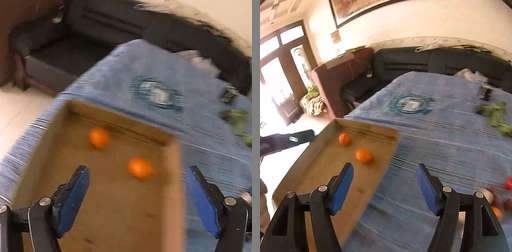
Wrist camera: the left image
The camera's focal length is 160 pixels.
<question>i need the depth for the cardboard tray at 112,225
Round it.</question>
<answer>Maybe 19 centimetres.</answer>
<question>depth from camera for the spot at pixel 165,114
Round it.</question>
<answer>I'd say 38 centimetres.</answer>
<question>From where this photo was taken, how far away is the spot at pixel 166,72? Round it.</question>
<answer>Its depth is about 51 centimetres.</answer>
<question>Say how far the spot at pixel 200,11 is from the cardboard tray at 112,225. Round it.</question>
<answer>Estimated: 163 centimetres.</answer>
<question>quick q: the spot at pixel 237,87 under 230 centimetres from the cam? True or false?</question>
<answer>true</answer>
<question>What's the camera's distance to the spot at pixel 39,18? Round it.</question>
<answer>Somewhere near 107 centimetres.</answer>
